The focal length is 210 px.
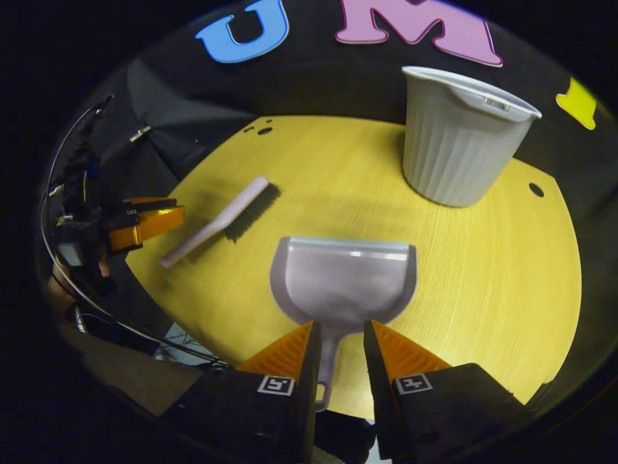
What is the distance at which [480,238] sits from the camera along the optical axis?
9.13 inches

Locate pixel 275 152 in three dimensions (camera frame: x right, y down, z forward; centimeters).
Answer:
(-8.6, -21.8, 46.5)

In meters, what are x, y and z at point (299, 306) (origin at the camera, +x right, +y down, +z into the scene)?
(-0.016, 0.112, 0.259)

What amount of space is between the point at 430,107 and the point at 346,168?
0.223m

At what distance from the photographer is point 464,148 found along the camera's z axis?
0.167 metres

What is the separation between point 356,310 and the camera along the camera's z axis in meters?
0.240

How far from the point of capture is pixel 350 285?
10.09 inches

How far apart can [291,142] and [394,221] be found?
1.141 ft

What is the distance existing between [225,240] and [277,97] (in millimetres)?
460

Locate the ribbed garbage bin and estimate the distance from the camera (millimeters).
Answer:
(456, 151), 182 millimeters

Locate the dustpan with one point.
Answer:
(343, 280)

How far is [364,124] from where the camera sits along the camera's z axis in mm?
454

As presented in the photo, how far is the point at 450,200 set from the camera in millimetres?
257

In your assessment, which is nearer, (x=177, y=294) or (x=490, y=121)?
(x=490, y=121)

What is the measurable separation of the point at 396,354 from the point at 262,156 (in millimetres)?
504

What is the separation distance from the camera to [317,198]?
0.352 m

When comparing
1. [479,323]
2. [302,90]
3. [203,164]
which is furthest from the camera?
[203,164]

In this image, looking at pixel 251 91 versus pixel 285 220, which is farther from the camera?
pixel 251 91

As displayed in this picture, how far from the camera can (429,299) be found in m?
0.217
